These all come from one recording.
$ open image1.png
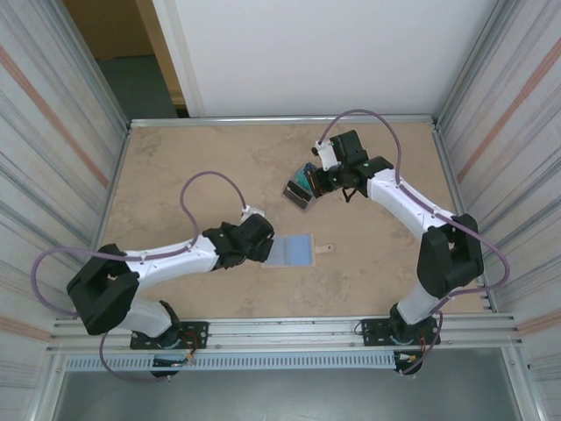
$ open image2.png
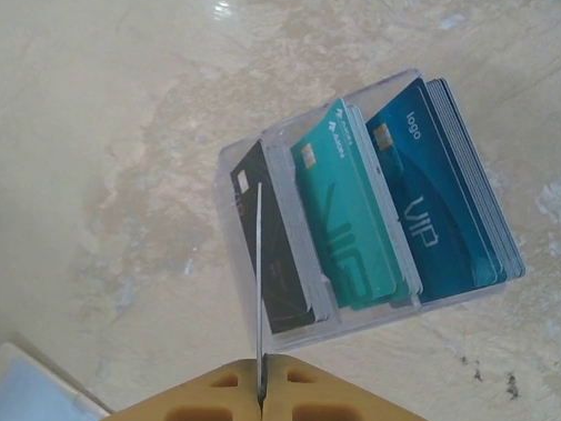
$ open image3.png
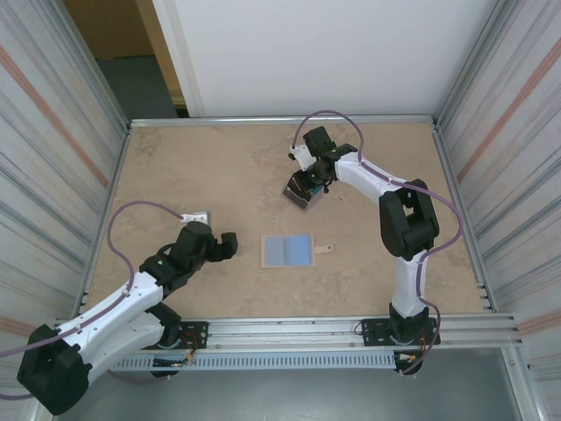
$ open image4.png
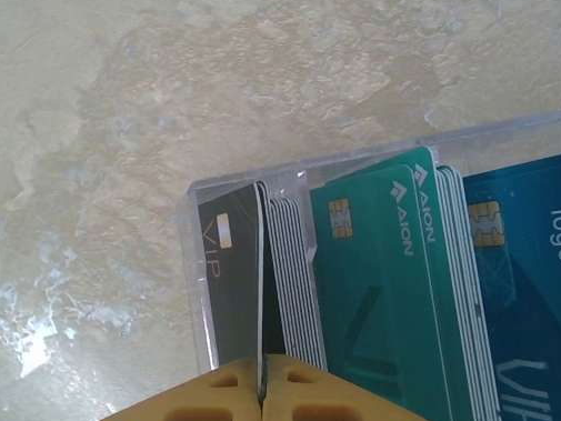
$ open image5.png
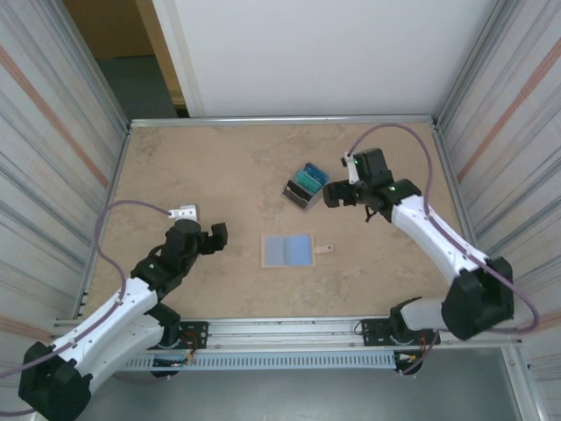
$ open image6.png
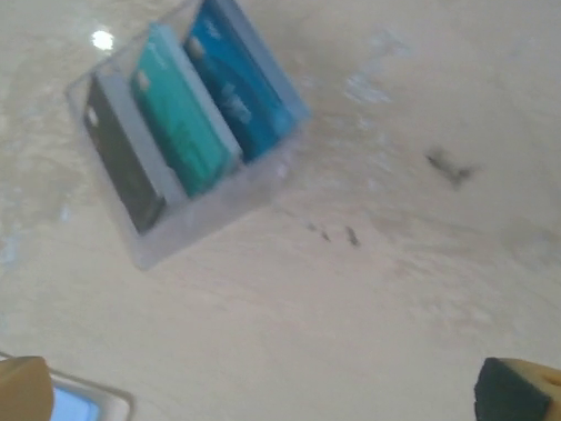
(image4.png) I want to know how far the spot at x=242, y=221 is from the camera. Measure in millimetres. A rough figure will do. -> roughly 125 millimeters
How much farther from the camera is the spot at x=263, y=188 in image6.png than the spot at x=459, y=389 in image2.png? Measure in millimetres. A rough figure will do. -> 52 millimeters
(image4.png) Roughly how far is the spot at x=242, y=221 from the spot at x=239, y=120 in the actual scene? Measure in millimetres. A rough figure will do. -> roughly 62 millimeters
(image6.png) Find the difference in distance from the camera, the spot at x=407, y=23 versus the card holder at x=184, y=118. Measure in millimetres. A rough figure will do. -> roughly 71 millimeters
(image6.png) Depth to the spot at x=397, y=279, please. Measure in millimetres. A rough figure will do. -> roughly 258 millimeters
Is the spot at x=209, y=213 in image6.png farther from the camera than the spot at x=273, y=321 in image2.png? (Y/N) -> Y
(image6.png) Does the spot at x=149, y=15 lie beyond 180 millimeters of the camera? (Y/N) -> Y
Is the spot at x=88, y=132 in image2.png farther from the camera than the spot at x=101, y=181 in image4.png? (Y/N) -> Y
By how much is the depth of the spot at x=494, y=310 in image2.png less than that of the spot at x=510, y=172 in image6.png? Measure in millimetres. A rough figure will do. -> 42 millimeters
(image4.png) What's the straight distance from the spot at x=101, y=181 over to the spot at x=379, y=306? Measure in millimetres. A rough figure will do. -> roughly 122 millimeters
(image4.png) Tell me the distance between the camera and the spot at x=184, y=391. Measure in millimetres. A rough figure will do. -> roughly 74 millimeters
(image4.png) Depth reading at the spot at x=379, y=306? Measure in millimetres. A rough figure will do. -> roughly 116 millimeters
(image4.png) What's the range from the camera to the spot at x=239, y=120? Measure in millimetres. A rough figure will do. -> roughly 173 millimeters
